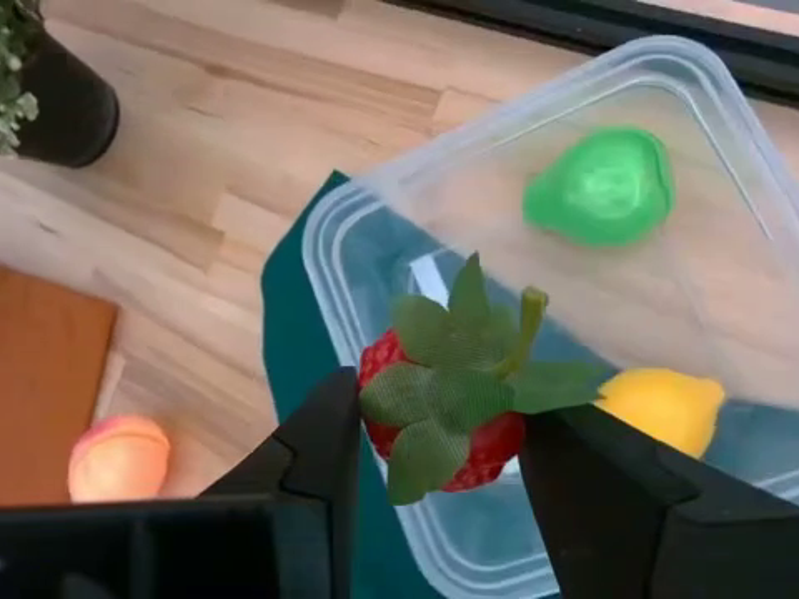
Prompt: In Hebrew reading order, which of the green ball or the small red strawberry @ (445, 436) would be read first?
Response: The green ball.

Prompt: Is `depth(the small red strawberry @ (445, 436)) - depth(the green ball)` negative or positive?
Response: Negative.

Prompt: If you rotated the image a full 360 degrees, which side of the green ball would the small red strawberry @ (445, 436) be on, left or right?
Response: Left.

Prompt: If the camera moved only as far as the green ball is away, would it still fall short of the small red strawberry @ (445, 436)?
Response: No.

